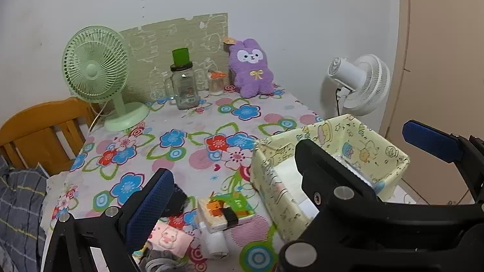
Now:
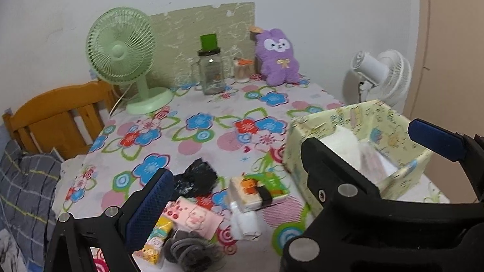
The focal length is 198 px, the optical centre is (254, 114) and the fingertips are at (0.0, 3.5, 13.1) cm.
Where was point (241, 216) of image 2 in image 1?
[209, 236]
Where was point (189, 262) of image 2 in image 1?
out of view
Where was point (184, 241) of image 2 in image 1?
[157, 261]
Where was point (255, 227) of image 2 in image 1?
[223, 247]
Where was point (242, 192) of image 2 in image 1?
[208, 214]
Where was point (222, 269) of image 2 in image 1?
out of view
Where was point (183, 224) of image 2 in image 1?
[157, 244]
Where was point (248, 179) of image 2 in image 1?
[214, 200]
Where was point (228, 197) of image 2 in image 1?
[197, 217]
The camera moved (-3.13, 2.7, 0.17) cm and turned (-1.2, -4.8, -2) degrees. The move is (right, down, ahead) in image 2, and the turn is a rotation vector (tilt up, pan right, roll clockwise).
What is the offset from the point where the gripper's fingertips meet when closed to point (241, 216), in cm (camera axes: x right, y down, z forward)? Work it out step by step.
In image 1: (209, 236)
Lens distortion: too large to triangulate
Depth by eye: about 23.7 cm
Right of the camera: about -1.7 cm
Down from the camera: about 13.6 cm
Offset = (right, down, depth) - fingertips = (-1.7, 13.6, 23.7) - (0.0, 3.5, 13.1) = (-1.7, 10.1, 10.6) cm
Between the fingers? no
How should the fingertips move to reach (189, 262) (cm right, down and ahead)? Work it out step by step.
In image 1: out of view, so can't triangulate
Depth by eye: about 16.2 cm
Right of the camera: about -7.1 cm
Down from the camera: about 16.3 cm
Offset = (right, down, depth) - fingertips = (-7.1, 16.3, 16.2) - (0.0, 3.5, 13.1) = (-7.1, 12.8, 3.1) cm
Between the fingers? no
